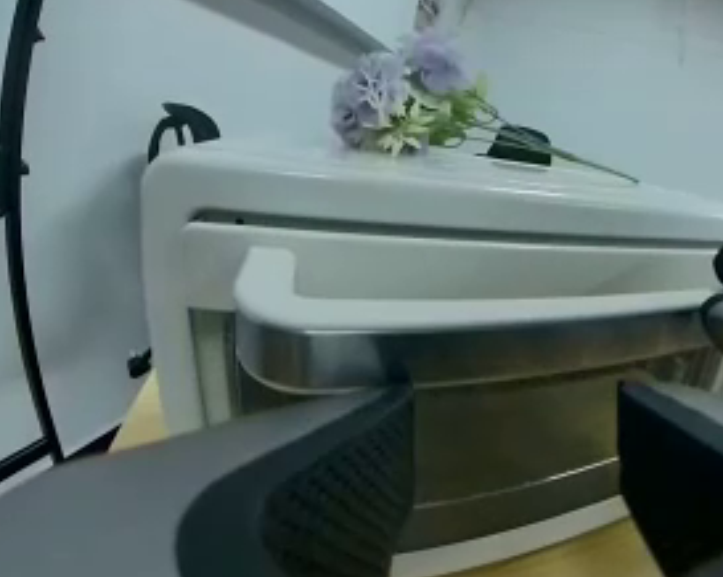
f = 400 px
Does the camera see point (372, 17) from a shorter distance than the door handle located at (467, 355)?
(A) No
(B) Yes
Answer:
A
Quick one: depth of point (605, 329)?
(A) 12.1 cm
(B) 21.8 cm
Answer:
A
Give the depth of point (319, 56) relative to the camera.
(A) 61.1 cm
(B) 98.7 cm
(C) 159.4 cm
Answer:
C
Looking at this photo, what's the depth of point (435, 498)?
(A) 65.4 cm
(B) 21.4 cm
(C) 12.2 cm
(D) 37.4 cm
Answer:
B
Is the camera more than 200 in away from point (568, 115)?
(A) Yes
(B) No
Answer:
B
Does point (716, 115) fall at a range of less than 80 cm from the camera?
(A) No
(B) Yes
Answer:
A
